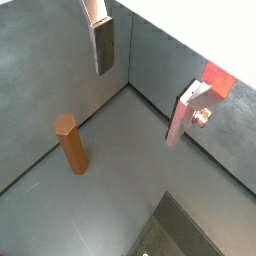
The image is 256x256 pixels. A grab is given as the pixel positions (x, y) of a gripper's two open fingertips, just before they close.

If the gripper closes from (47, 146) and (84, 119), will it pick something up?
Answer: Yes

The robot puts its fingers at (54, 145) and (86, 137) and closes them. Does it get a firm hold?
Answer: Yes

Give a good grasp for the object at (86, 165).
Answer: [[54, 149], [85, 130]]

